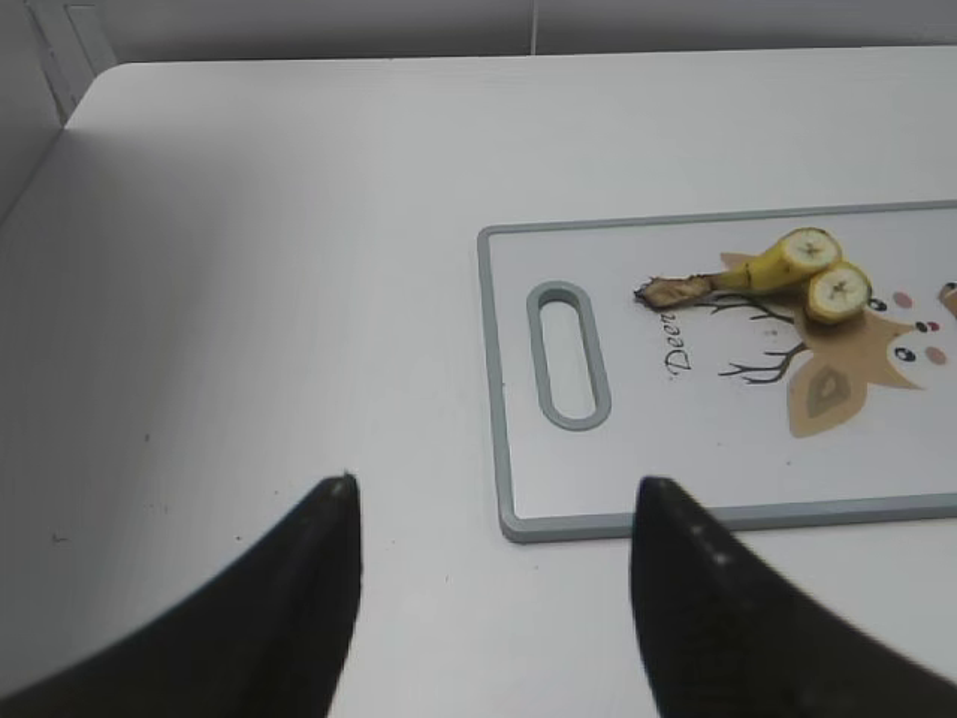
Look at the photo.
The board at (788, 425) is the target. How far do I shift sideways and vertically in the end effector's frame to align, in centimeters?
In gripper coordinates, pointing the fingers straight at the board at (788, 425) calls for a shift of 16.1 centimeters to the right and 11.1 centimeters down.
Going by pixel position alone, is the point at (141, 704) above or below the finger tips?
In the picture, the point at (141, 704) is below the finger tips.
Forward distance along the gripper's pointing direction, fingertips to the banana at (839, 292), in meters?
Looks like 0.306 meters.
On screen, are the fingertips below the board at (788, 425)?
Yes.
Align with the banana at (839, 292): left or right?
The answer is right.
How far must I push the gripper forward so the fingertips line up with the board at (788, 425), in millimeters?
Something like 255 millimeters.
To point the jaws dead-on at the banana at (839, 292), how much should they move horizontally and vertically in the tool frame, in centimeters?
Move the gripper 20.1 centimeters to the right and 5.3 centimeters down.
